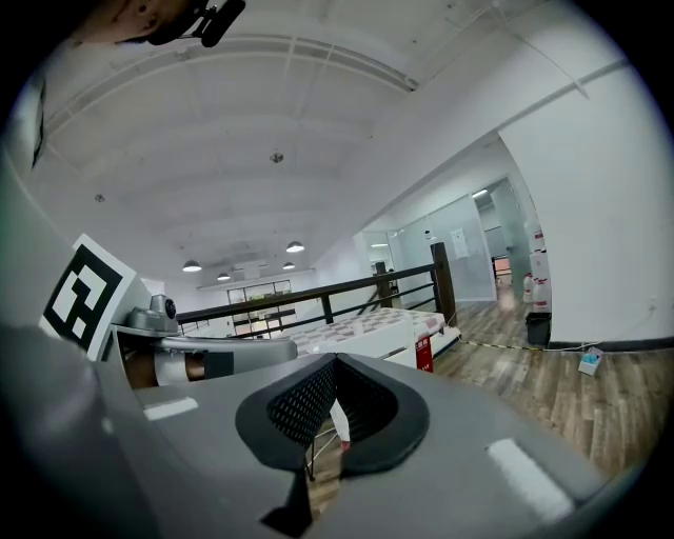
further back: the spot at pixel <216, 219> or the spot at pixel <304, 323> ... The spot at pixel <216, 219>
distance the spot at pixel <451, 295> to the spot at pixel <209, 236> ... 5.93 metres
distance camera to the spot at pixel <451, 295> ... 1.82 metres
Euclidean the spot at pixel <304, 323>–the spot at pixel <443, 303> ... 1.74 metres
